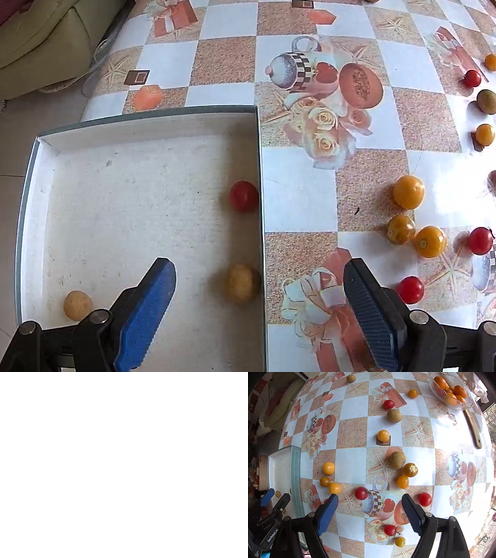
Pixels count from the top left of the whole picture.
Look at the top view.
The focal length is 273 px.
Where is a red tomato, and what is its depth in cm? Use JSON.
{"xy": [243, 196], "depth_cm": 18.4}
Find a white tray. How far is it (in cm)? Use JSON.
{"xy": [150, 126], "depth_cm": 20.5}
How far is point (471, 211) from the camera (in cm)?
18.2
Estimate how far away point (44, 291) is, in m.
0.18
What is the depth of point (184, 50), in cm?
25.6
